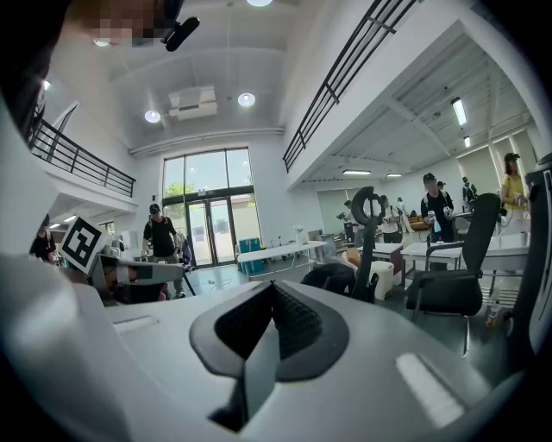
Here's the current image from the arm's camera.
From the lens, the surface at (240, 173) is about 4787 millimetres away.
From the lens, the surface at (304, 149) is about 3254 millimetres away.
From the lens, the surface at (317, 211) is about 4919 millimetres away.
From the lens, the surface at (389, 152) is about 2819 millimetres away.
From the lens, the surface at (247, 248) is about 3306 millimetres away.
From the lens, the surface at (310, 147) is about 2748 millimetres away.
